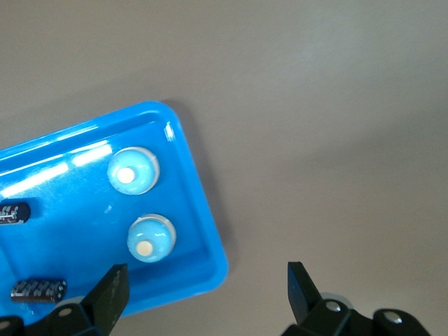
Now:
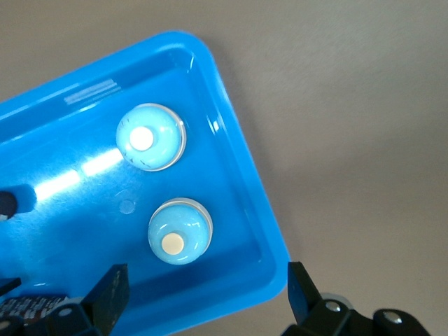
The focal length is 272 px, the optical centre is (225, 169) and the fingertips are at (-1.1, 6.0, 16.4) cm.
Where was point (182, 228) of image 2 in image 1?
[151, 237]
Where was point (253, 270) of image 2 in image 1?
[201, 268]
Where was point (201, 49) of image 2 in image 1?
[170, 114]
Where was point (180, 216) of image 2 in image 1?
[151, 228]
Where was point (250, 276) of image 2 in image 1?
[199, 272]
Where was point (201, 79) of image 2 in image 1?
[170, 133]
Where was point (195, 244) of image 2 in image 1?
[161, 249]
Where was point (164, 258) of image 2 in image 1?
[138, 258]
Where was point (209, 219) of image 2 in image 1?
[173, 230]
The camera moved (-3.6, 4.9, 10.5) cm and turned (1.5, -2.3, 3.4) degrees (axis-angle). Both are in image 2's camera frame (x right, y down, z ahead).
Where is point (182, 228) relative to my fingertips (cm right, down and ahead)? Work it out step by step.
Match in image 1: (151, 237)
Lens distortion: small
Corrected for the turn = (151, 237) rotated by (-1.5, 2.3, -3.4) degrees = (166, 248)
Parallax in y = 248 - 228 = 20 px
Pixels from centre = 248 - 169 = 79 px
Depth = (focal length * move down - pixels from centre * move ahead) / parallax = (272 * 4.9 - 79 * 10.5) / 20 = (1332.8 - 829.5) / 20 = 503.3 / 20 = 25.2 cm
Right of the camera = (x - centre x) * depth / focal length = (182 - 225) * 25.2 / 272 = -4.0 cm
Down from the camera = (y - centre y) * depth / focal length = (228 - 169) * 25.2 / 272 = 5.5 cm
Offset = (right, down, depth) - fingertips = (-4.0, 5.5, 25.2) - (-1.1, 6.0, 16.4) = (-2.9, -0.5, 8.8) cm
Would closing now pinch that exact spot? no
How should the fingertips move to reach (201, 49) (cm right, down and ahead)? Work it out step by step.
Match in image 1: (170, 114)
Lens distortion: small
Corrected for the turn = (170, 114) rotated by (-1.5, 2.3, -3.4) degrees = (179, 125)
Parallax in y = 125 - 49 = 76 px
Pixels from centre = 125 - 169 = -44 px
Depth = (focal length * move down - pixels from centre * move ahead) / parallax = (272 * 4.9 - (-44) * 10.5) / 76 = (1332.8 - (-462)) / 76 = 1794.8 / 76 = 23.6 cm
Right of the camera = (x - centre x) * depth / focal length = (201 - 225) * 23.6 / 272 = -2.1 cm
Down from the camera = (y - centre y) * depth / focal length = (49 - 169) * 23.6 / 272 = -10.4 cm
Offset = (right, down, depth) - fingertips = (-2.1, -10.4, 23.6) - (-1.1, 6.0, 16.4) = (-1.0, -16.4, 7.2) cm
Would closing now pinch that exact spot? no
